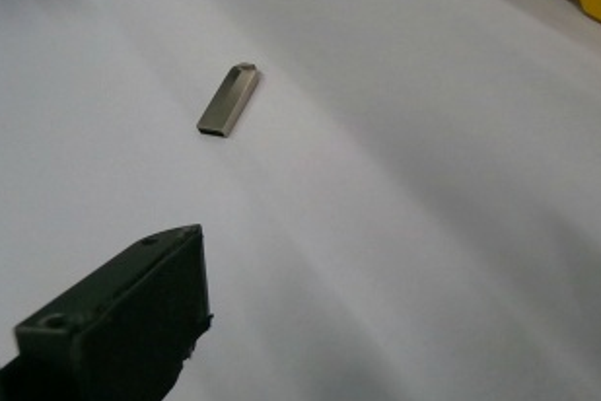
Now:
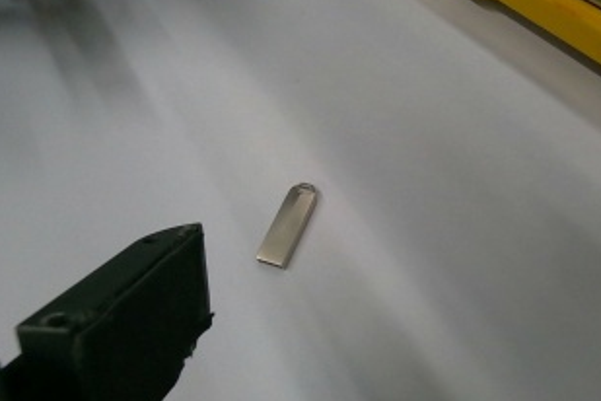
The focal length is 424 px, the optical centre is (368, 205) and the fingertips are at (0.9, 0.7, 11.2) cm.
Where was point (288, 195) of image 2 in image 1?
[228, 75]
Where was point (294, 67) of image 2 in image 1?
out of view
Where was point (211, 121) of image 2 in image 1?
[151, 21]
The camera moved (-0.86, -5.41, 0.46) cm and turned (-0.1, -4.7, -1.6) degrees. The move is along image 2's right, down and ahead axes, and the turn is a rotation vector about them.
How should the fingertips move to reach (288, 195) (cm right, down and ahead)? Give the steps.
In image 1: (228, 75)
Lens distortion: small
Corrected for the turn = (228, 75) rotated by (0.1, 4.7, 1.6) degrees = (269, 74)
Parallax in y = 74 - 195 = -121 px
Pixels from centre = 74 - 205 = -131 px
Depth = (focal length * move down - pixels from centre * move ahead) / parallax = (424 * (-5.41) - (-131) * 0.46) / (-121) = (-2293.84 - (-60.26)) / (-121) = -2233.58 / (-121) = 18.5 cm
Right of the camera = (x - centre x) * depth / focal length = (288 - 368) * 18.5 / 424 = -3.5 cm
Down from the camera = (y - centre y) * depth / focal length = (195 - 205) * 18.5 / 424 = -0.4 cm
From the fingertips = (right, down, depth) - fingertips = (-3.5, -0.4, 18.5) - (0.9, 0.7, 11.2) = (-4.4, -1.1, 7.3) cm
Would the fingertips close on that exact spot? no
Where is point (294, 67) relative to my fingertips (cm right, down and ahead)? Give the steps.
In image 1: out of view, so can't triangulate
Depth by eye ~ 23.1 cm
Right of the camera = (x - centre x) * depth / focal length = (294 - 368) * 23.1 / 424 = -4.0 cm
Down from the camera = (y - centre y) * depth / focal length = (67 - 205) * 23.1 / 424 = -7.5 cm
From the fingertips = (right, down, depth) - fingertips = (-4.0, -7.5, 23.1) - (0.9, 0.7, 11.2) = (-4.9, -8.2, 11.9) cm
Would the fingertips close on that exact spot? no
